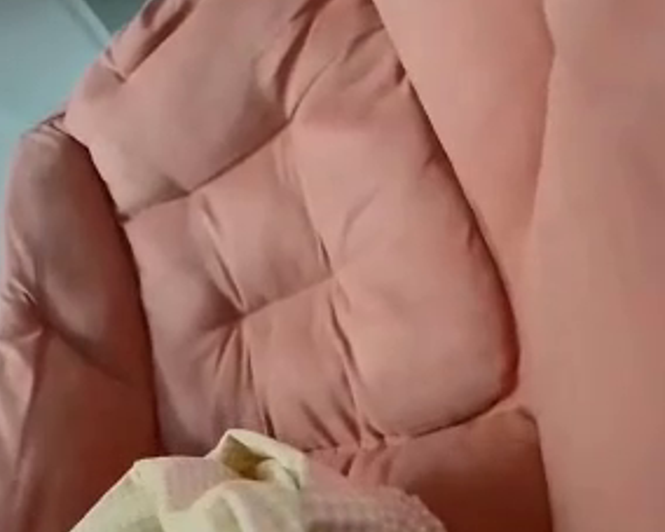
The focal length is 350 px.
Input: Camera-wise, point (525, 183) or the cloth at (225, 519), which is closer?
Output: cloth at (225, 519)
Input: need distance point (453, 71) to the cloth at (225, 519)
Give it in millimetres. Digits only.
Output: 251
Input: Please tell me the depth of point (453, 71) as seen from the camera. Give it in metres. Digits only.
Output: 0.210
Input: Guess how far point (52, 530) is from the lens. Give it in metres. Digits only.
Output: 0.189
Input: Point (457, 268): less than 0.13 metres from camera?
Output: No
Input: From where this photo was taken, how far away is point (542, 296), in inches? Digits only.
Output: 6.9
